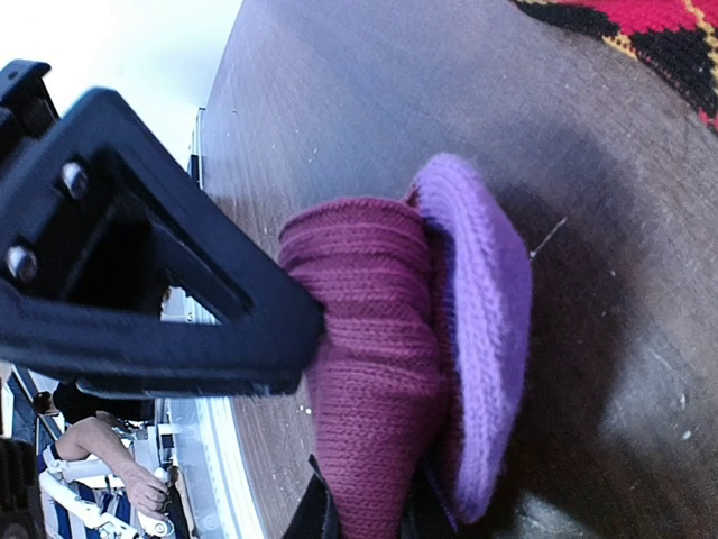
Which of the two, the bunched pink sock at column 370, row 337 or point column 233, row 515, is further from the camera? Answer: point column 233, row 515
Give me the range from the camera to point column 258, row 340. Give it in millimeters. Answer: 72
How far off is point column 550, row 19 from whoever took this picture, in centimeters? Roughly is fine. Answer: 6
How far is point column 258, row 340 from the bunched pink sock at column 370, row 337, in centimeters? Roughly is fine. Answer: 2
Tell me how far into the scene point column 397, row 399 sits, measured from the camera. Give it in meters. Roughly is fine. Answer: 0.07
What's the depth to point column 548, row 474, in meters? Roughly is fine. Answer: 0.06
